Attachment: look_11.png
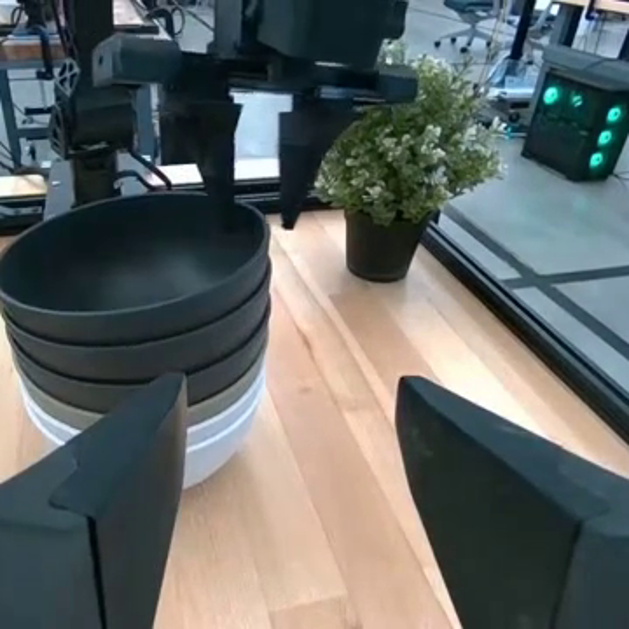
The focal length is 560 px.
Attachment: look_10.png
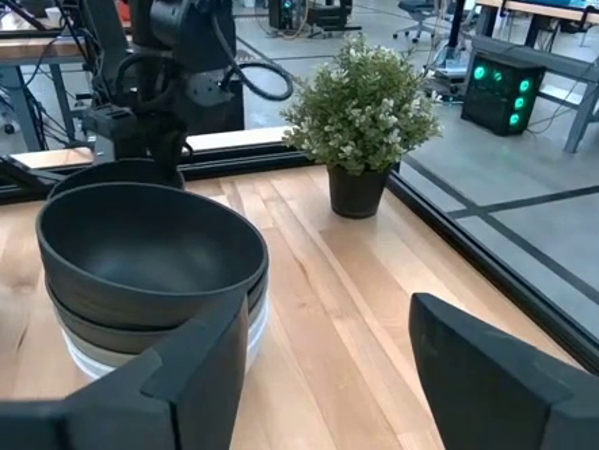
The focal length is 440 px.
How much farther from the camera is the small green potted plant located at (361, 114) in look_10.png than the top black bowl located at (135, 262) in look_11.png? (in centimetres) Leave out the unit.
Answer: 11.2
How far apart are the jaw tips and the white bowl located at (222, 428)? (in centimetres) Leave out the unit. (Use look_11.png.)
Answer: 19.9
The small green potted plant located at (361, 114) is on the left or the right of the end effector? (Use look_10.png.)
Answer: right
